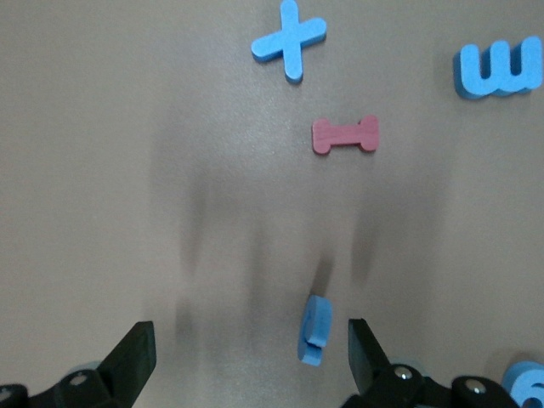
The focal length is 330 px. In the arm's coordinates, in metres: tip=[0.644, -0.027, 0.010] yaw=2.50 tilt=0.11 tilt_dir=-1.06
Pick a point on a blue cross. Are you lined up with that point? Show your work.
Blue cross: at (289, 37)
Going straight down, the gripper lands at: (255, 314)
Offset right in the picture ≈ 0.020 m
Offset up in the picture ≈ 0.141 m
Picture right, in the arm's axes = (cos(yaw), sin(yaw)) = (cos(2.50), sin(2.50)) = (-0.801, 0.598)
Picture up, in the arm's axes = (-sin(yaw), cos(yaw)) = (-0.598, -0.801)
Move = offset right × picture right + offset up × picture up = 0.020 × (-0.801, 0.598) + 0.141 × (-0.598, -0.801) = (-0.100, -0.101) m
New position = tip + move = (0.644, -0.027) + (-0.100, -0.101) = (0.544, -0.128) m
Distance to move = √((-0.100)² + (-0.101)²) = 0.142 m
Lined up (within 0.02 m)? 0.142 ≥ 0.02, so no
